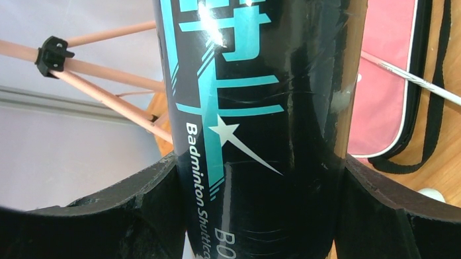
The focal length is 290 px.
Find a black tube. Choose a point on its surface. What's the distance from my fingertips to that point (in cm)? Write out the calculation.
Where the fingertips would meet: at (261, 146), depth ≈ 14.9 cm
Black tube: at (260, 10), depth ≈ 6.3 cm
Forward = object depth - fingertip depth = 6.3 - 14.9 = -8.6 cm
Right of the fingertips ≈ 0.0 cm
Down from the fingertips ≈ -4.0 cm
Total distance = √(forward² + right² + down²) = √((-8.6)² + 0.0² + (-4.0)²) = 9.5 cm
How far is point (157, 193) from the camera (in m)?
0.084
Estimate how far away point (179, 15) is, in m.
0.068
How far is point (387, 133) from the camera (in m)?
0.306
